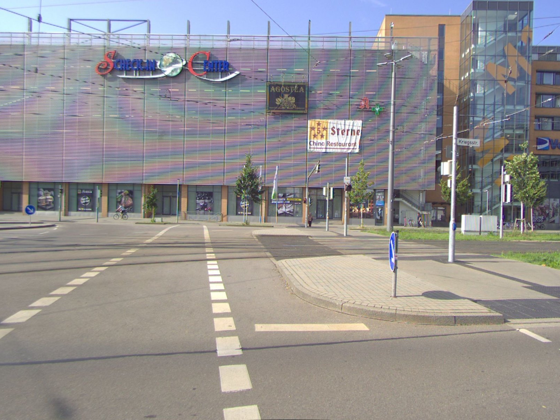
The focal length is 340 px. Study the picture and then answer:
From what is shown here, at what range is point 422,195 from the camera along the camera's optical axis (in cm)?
4712

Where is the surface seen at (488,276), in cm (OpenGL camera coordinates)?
(456, -139, -735)

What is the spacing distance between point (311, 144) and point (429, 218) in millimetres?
18079

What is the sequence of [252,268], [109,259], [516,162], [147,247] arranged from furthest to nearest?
1. [516,162]
2. [147,247]
3. [109,259]
4. [252,268]

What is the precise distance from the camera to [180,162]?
4606 centimetres

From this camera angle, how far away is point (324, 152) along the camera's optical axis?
146 feet

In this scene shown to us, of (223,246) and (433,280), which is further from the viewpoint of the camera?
(223,246)

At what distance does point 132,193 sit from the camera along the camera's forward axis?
46638mm

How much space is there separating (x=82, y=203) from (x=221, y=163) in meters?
19.5

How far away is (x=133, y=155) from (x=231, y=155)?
41.9ft

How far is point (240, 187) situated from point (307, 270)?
30694 millimetres

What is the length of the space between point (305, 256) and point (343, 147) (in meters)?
37.0

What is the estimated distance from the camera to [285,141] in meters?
44.7

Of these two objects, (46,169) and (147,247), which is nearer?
(147,247)

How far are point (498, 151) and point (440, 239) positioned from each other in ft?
119

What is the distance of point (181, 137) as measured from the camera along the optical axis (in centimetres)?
4562

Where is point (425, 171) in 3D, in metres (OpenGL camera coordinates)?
(21.28, 5.42, -49.57)

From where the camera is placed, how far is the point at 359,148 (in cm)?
4421

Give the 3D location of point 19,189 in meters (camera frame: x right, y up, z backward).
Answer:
(-36.47, 2.69, -49.60)

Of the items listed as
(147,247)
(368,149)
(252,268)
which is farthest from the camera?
(368,149)

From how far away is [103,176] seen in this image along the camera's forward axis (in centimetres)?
4634

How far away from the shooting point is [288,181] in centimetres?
4477

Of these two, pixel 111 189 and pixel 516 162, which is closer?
pixel 516 162
